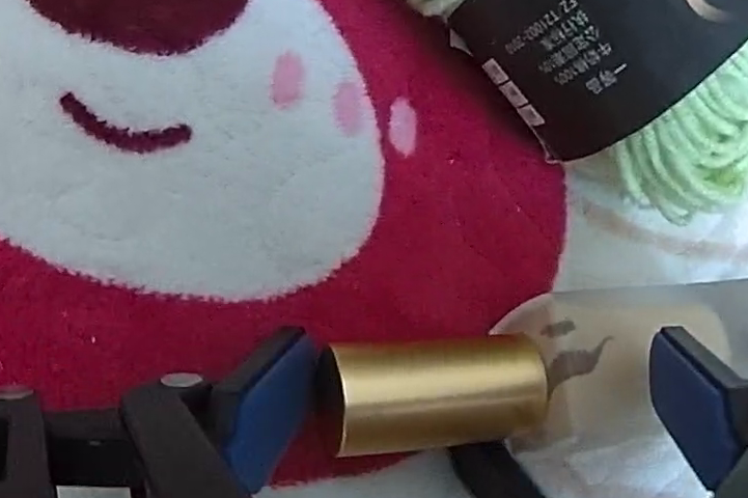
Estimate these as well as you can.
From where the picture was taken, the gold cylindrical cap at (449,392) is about 14.1 cm away.
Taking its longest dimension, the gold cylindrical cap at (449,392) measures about 4.4 cm.
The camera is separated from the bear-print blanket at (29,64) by 13.7 cm.
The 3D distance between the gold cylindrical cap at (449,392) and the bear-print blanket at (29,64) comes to 10.6 cm.
